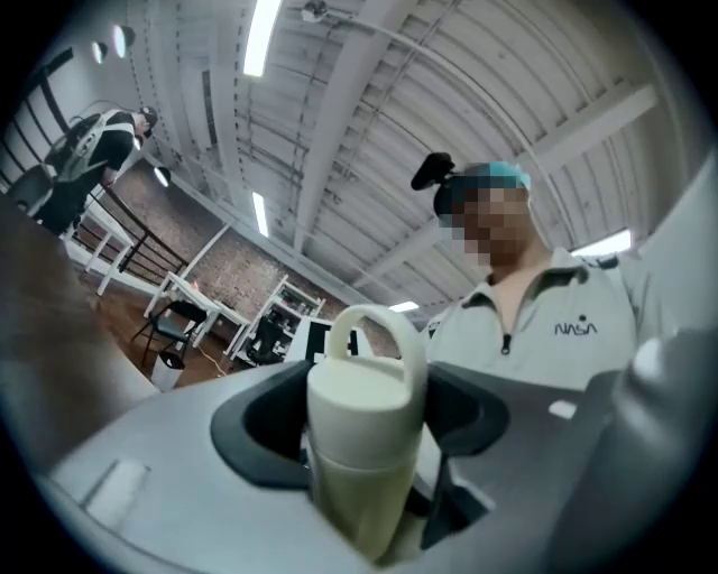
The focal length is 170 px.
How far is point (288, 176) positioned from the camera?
2206mm

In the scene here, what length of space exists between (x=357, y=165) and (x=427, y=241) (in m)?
1.191

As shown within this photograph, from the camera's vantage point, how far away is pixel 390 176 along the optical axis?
166.2cm

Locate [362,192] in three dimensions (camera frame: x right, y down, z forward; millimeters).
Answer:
(28, -1117, 1982)

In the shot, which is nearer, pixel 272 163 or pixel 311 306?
pixel 272 163

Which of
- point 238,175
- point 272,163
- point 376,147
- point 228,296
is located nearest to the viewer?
point 376,147

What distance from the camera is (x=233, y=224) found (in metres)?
3.337

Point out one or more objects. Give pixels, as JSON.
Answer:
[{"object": "lid", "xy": [359, 387]}, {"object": "cream travel cup", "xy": [359, 483]}]

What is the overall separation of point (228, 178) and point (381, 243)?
3008mm

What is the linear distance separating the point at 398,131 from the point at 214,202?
4337 mm

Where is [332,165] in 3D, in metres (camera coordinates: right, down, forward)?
(-0.339, -1.404, 1.805)

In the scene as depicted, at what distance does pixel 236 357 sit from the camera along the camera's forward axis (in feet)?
8.089

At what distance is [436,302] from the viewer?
330.5cm

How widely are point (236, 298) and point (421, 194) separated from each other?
3.793 metres

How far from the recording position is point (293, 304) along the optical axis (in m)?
3.208

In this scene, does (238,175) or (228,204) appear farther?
(228,204)

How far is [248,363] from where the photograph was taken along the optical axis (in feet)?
8.164

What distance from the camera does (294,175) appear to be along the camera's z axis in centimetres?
215.1
